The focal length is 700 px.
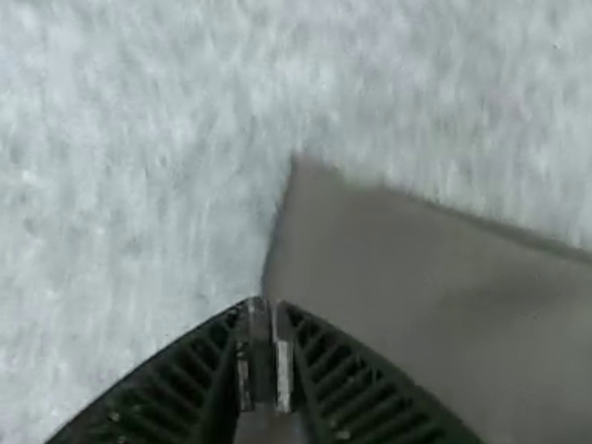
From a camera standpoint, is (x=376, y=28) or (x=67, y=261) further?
(x=376, y=28)

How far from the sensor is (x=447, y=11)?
195 mm

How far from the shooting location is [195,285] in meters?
0.169

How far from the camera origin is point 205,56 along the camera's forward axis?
17.1cm

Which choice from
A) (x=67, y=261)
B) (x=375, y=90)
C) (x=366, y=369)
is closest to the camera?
(x=366, y=369)

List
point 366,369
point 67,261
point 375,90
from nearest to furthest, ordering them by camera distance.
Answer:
1. point 366,369
2. point 67,261
3. point 375,90

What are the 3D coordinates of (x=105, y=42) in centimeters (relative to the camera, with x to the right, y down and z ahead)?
(-4.5, -4.2, 16.4)

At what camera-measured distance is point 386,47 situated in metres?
0.188

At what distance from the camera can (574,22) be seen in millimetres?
204

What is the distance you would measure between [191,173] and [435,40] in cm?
7.8

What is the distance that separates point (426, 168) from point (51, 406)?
111 mm

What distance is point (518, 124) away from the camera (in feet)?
0.657

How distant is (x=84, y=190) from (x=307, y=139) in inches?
2.23

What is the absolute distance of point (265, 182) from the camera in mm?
175

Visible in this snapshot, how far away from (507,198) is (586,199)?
25 millimetres

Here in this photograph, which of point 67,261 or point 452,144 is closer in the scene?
point 67,261

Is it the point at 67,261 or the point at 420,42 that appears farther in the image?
the point at 420,42

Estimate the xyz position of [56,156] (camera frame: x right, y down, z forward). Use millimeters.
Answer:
(-55, -15, 160)

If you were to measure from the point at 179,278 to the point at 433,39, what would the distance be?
95 mm

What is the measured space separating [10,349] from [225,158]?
65mm

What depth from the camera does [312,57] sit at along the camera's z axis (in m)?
0.180

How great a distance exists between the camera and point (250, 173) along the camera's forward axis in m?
0.174

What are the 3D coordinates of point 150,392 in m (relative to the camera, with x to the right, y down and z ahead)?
(-0.022, 0.025, 0.105)
